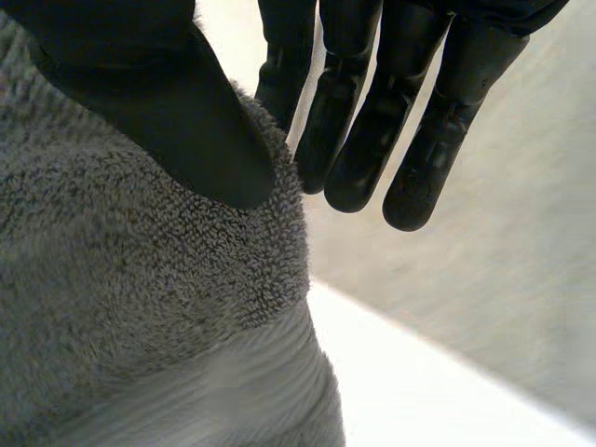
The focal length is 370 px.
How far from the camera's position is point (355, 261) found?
71.4cm

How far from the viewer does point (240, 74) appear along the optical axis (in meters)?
0.90

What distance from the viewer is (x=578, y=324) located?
45.6cm

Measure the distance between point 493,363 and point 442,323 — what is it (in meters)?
0.09

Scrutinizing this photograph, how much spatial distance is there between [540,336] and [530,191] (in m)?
0.20

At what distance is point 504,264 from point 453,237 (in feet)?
0.27

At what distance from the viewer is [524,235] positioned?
50.6 cm

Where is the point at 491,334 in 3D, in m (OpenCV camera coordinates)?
(0.285, 0.166, 0.528)

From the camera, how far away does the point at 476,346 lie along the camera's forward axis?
542 mm

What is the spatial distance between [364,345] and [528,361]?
0.22 meters

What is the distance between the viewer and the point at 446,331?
0.58 meters

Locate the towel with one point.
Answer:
(141, 308)

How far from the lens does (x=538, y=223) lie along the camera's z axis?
0.49 meters

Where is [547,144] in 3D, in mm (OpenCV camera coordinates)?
(342, -103, 493)

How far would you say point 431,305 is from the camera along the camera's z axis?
596 mm
